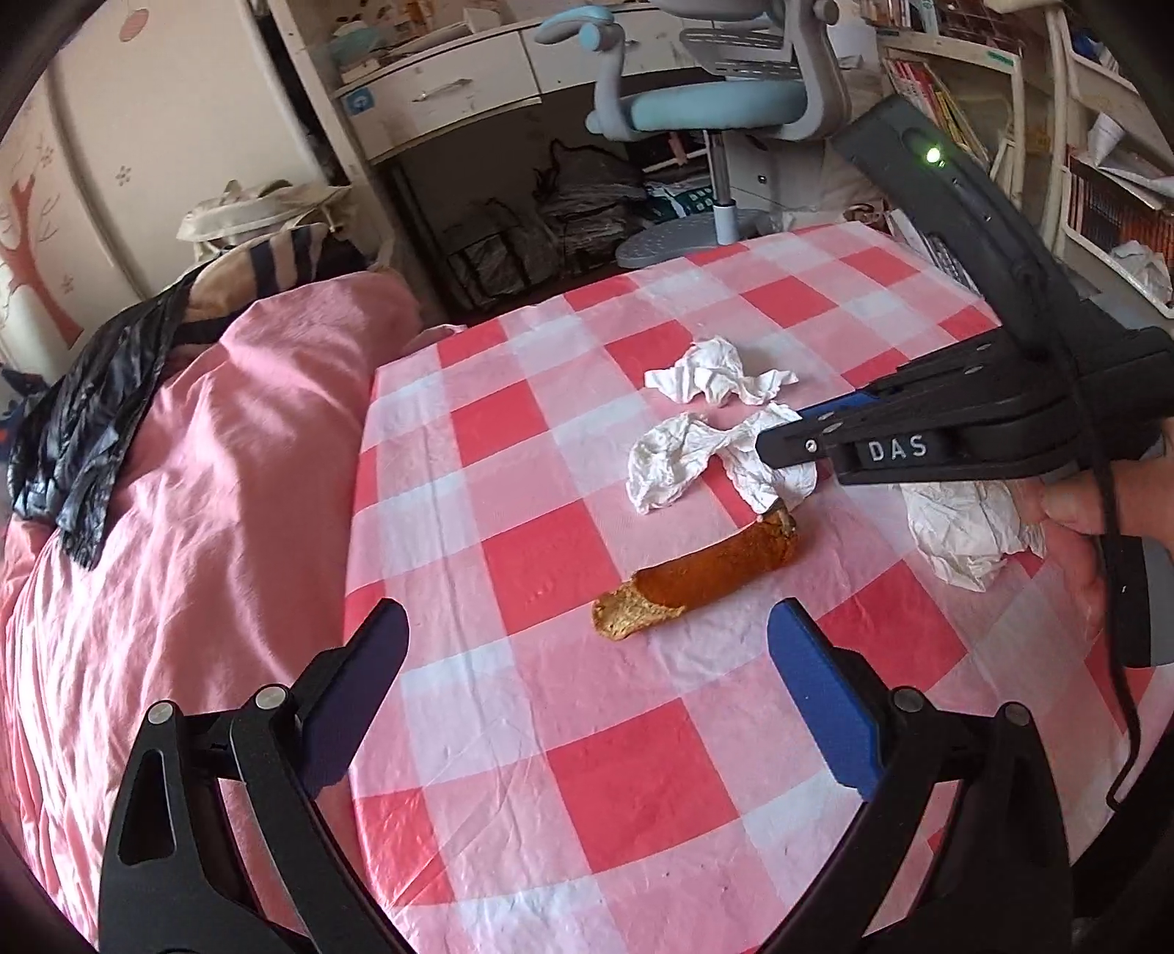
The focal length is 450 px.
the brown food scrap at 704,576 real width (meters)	0.02
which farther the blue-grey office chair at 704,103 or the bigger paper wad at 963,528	blue-grey office chair
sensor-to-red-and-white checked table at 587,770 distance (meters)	0.14
